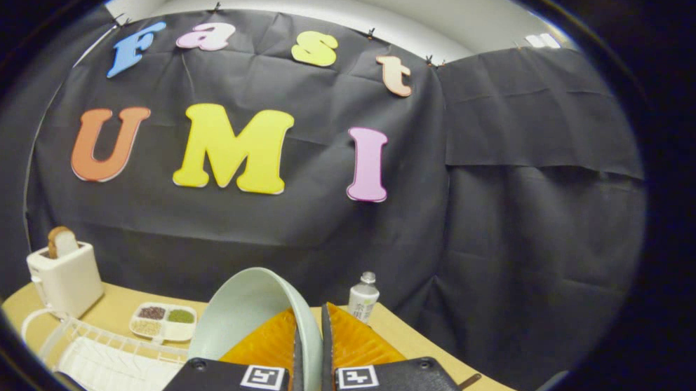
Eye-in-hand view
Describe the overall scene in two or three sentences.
A gripper with orange fingers is holding a pale green bowl over a light wooden table. Around it are a white toaster with bread in it, a small divided dish of food, a white rack and a bottle. Behind the table hangs a black cloth with colourful letters spelling "Fast UMI".

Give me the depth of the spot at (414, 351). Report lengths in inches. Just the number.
15.5

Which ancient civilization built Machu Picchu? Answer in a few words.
The Inca

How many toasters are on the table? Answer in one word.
One

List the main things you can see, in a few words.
Toaster, bread, bowl, divided dish, rack, bottle, table, letters, black cloth, gripper

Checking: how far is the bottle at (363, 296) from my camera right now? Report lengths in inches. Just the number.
16.1

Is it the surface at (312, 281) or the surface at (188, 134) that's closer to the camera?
surface at (188, 134)

